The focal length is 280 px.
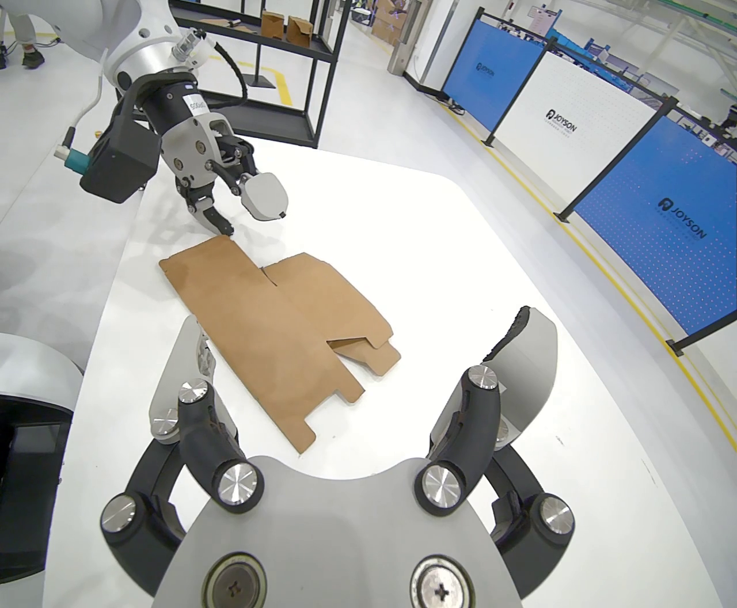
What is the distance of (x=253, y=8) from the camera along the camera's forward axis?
243.8cm

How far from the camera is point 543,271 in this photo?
1.85 metres

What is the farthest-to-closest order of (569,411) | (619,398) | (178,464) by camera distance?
(619,398)
(569,411)
(178,464)

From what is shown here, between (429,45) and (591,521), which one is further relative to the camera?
(429,45)

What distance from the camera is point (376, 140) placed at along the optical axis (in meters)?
2.30

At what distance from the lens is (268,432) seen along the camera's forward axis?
8.95 inches

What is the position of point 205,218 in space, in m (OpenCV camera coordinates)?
(-0.162, -0.098, 0.323)

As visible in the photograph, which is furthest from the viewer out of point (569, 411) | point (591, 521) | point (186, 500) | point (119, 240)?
point (119, 240)

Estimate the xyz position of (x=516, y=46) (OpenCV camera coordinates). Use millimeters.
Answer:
(1908, -2847, 2733)

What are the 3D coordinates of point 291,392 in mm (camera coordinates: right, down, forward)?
(-49, 79, 248)

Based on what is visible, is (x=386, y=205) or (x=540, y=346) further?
(x=386, y=205)

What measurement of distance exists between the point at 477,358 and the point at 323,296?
0.665 feet

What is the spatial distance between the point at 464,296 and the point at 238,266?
0.30 metres

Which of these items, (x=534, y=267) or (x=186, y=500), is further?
(x=534, y=267)

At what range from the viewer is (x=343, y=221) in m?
0.41

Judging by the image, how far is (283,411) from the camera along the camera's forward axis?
0.24 meters

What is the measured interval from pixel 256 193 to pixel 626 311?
8.752 feet

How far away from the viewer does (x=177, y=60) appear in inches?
9.09

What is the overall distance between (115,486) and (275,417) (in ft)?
0.36

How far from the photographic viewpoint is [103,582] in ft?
0.50

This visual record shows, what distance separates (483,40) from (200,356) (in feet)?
15.53

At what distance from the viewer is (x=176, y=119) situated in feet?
0.81

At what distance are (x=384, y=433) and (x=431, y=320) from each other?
15.3 cm
